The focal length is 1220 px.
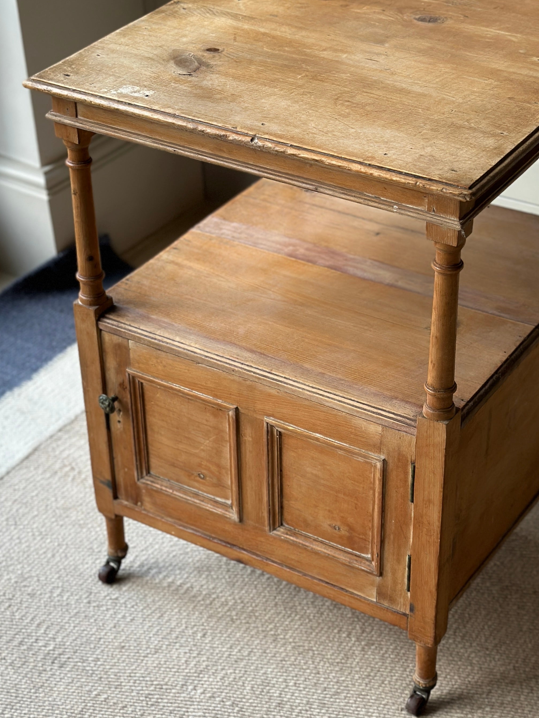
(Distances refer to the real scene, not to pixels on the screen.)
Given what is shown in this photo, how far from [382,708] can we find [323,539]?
28 centimetres

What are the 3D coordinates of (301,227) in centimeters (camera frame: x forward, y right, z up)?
(184, 5, 20)

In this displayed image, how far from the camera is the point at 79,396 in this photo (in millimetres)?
2380

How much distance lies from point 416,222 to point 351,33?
0.34m

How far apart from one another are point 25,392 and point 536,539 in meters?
1.02

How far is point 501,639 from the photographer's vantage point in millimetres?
1841

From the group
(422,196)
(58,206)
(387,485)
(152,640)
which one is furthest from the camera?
(58,206)

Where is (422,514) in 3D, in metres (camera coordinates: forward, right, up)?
(1.55, 0.20, -0.20)

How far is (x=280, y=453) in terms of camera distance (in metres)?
1.65

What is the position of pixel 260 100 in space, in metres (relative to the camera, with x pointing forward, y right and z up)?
(1.47, -0.01, 0.31)

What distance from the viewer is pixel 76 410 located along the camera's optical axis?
2333mm

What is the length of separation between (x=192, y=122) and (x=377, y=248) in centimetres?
46

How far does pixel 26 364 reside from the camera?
247 cm

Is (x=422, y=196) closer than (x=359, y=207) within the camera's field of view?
Yes

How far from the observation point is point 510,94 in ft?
4.84

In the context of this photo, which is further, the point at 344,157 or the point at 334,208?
the point at 334,208

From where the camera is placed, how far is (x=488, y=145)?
4.48ft

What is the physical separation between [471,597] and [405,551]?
0.37m

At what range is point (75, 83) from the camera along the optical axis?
1.52 metres

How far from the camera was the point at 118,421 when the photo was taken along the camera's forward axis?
1.77 m

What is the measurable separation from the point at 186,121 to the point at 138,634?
832 mm

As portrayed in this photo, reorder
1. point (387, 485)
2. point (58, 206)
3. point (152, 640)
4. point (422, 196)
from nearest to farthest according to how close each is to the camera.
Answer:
point (422, 196) < point (387, 485) < point (152, 640) < point (58, 206)

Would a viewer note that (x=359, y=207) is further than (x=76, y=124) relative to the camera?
Yes
